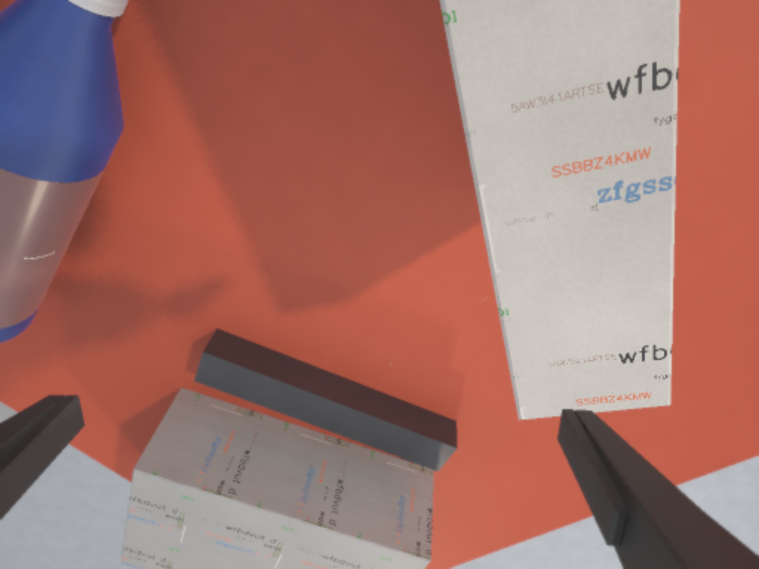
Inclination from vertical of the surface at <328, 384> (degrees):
0
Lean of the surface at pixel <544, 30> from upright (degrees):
90
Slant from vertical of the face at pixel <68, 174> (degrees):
32
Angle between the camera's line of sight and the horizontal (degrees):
56
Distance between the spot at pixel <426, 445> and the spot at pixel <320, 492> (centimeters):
7.2
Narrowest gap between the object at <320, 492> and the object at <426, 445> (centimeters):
2.6
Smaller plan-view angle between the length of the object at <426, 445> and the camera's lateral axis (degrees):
23
